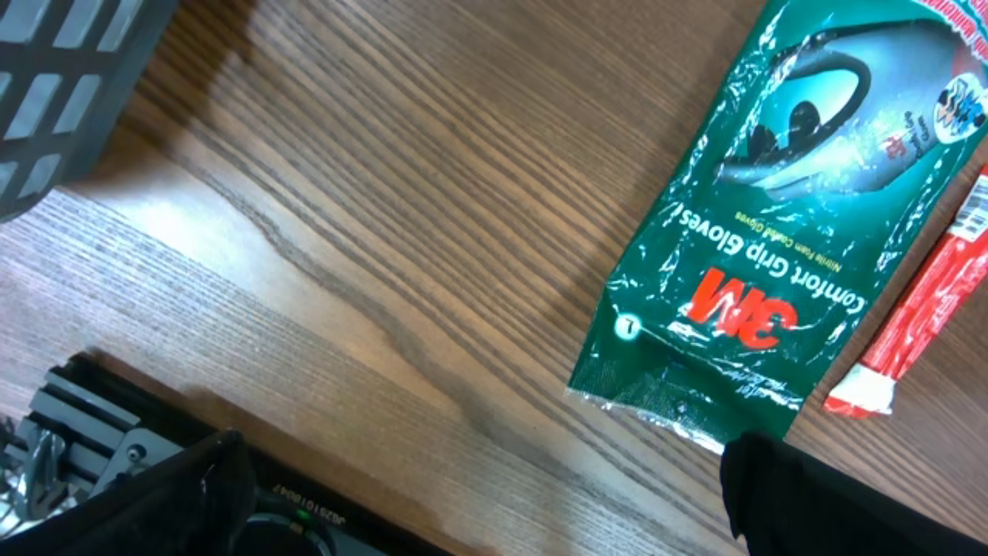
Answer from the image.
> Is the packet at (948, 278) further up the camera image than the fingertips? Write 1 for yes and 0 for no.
1.
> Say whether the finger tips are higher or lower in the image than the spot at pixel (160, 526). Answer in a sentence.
The finger tips are higher in the image.
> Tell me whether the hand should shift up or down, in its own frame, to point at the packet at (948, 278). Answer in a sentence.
To aim directly at the packet at (948, 278), the end effector must shift, in its own frame, down.
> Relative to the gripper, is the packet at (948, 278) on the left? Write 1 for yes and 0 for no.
0
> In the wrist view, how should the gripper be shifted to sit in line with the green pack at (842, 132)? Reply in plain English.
165 millimeters to the right and 32 millimeters up to line up with the green pack.
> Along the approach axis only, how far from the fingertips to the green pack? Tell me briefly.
About 172 millimeters, forward only.
